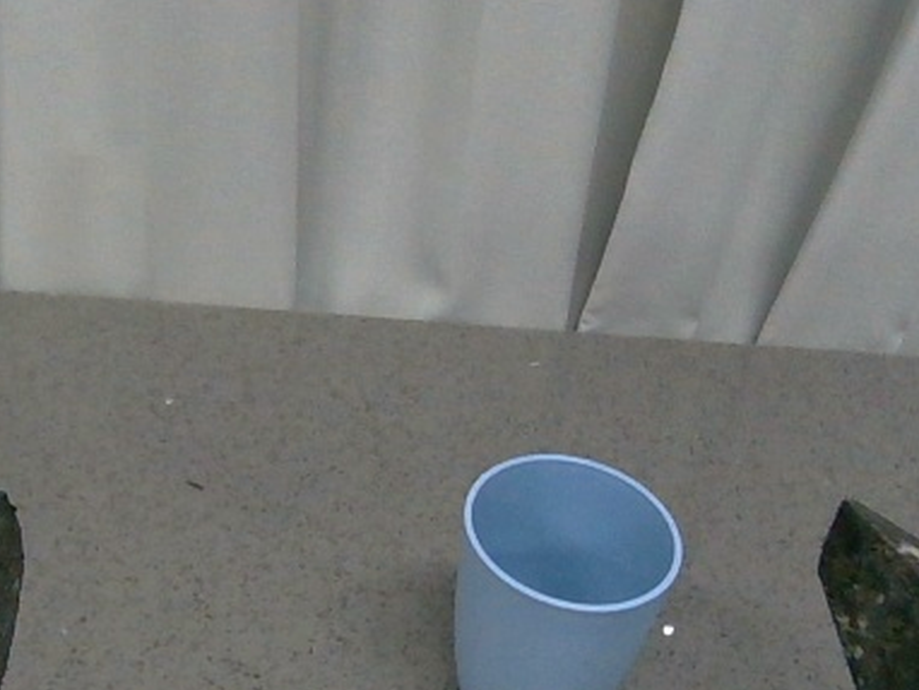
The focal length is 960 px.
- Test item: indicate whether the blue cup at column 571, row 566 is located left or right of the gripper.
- Right.
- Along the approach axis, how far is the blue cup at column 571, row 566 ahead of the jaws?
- About 224 millimetres along the axis.
